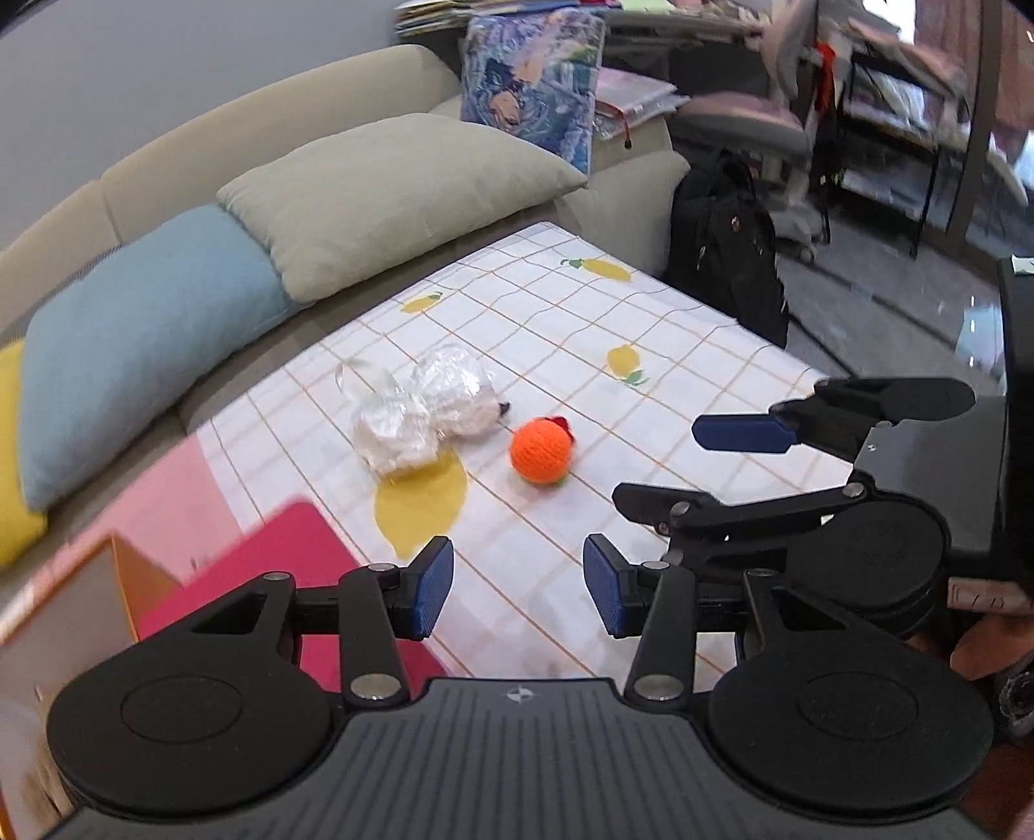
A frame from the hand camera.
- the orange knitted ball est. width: 4.5 centimeters
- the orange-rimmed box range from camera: 19.1 centimeters
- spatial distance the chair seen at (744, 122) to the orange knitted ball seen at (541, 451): 129.9 centimeters
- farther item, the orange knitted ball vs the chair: the chair
